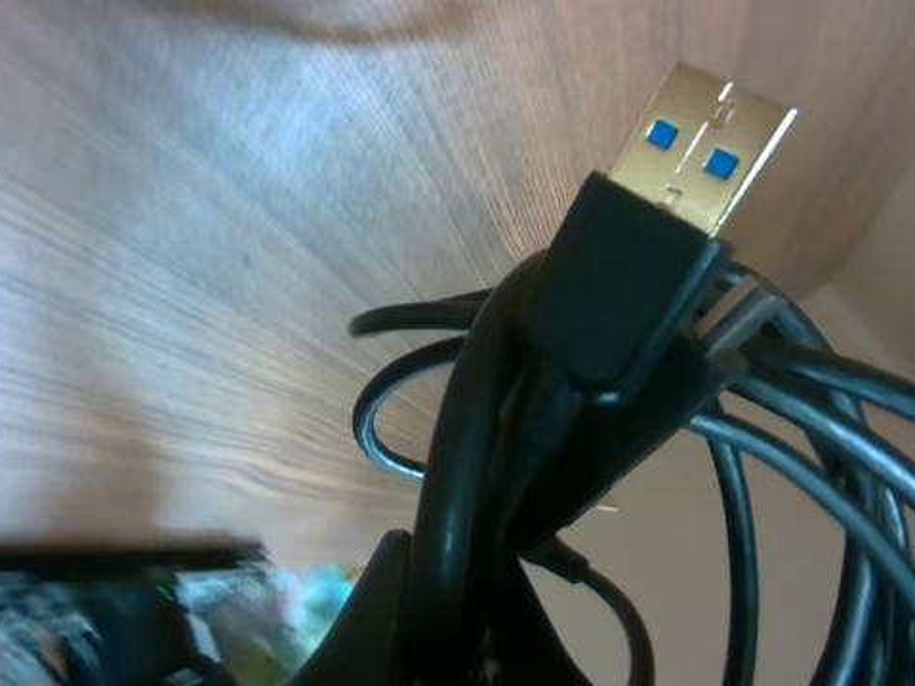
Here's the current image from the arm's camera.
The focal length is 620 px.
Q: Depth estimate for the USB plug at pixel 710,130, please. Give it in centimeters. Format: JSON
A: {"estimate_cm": 9.3}
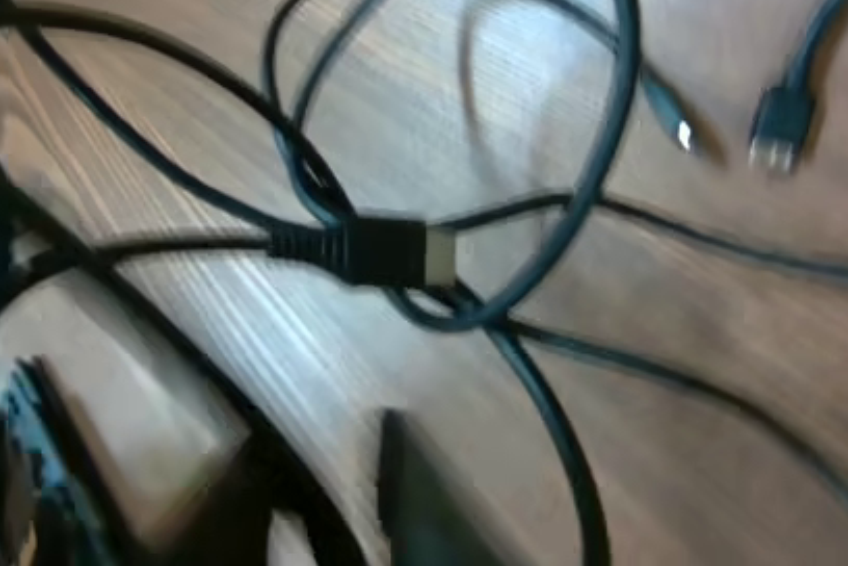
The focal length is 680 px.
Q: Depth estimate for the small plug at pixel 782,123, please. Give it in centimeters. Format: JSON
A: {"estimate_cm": 22.1}
